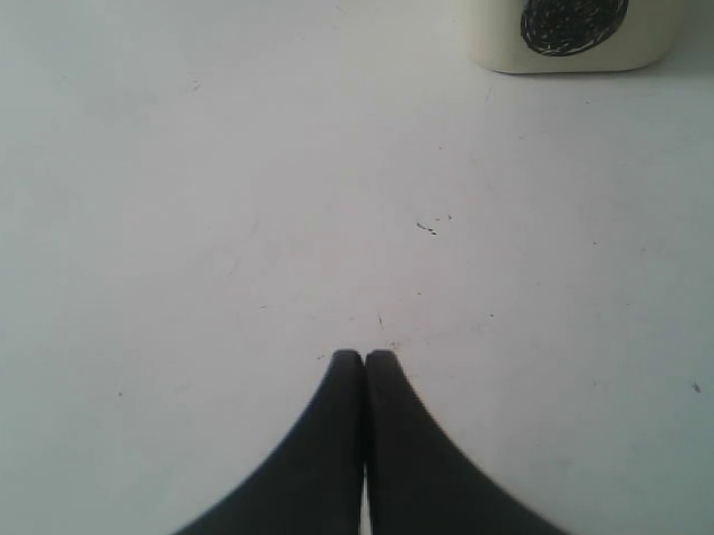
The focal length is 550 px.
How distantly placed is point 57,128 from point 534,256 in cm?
37.2

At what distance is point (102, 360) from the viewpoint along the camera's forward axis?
28.1cm

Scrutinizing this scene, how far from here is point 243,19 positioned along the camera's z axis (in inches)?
21.31

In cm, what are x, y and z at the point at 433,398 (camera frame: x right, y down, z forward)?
(3.4, 5.8, 25.0)

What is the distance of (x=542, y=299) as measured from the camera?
0.282 meters

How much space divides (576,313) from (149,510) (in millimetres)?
210

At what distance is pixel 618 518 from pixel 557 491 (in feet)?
0.072

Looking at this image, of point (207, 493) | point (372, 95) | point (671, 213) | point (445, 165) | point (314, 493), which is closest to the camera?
point (314, 493)

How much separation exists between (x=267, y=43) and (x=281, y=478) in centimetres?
49.5

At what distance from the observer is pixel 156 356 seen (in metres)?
0.279

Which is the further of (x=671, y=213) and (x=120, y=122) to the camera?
(x=120, y=122)

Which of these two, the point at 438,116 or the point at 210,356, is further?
the point at 438,116

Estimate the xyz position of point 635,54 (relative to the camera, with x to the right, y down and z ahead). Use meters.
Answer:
(0.198, -0.152, 0.394)

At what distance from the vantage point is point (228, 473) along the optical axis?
0.777 ft

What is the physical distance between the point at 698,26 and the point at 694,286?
29.1 centimetres

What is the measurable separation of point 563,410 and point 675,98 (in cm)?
26.7

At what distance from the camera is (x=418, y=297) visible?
29.0 cm

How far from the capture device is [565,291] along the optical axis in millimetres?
284

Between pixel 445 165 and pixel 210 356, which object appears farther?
pixel 445 165

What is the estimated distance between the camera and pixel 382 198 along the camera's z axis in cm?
34.5

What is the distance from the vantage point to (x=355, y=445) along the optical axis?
84mm

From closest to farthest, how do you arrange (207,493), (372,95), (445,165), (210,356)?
(207,493) < (210,356) < (445,165) < (372,95)

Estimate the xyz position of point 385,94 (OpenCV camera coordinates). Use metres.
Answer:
(0.022, -0.135, 0.426)
